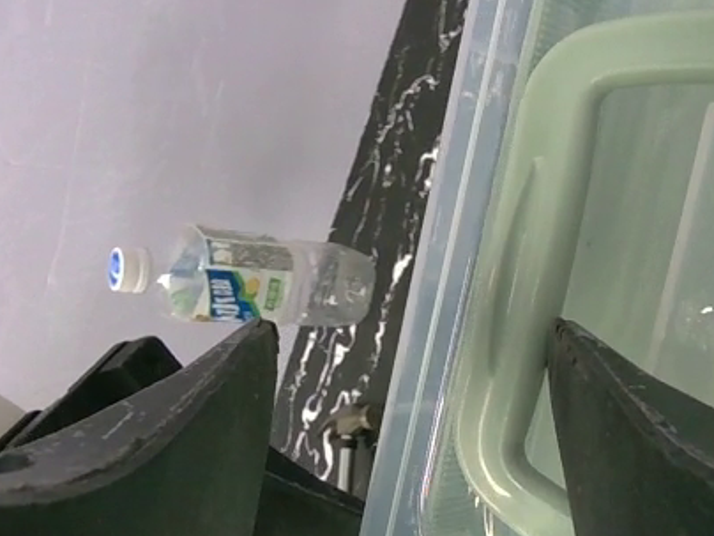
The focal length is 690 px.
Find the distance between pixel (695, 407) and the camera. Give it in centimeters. 9.1 cm or so.
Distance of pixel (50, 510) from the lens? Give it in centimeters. That's 6.1 cm.
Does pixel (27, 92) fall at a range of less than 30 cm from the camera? no
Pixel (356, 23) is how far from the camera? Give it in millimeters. I'd estimate 599 mm.
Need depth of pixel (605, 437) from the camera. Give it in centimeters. Its depth is about 9.9 cm.
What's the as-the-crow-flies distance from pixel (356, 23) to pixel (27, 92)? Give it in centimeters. Best guess: 26.5 cm.
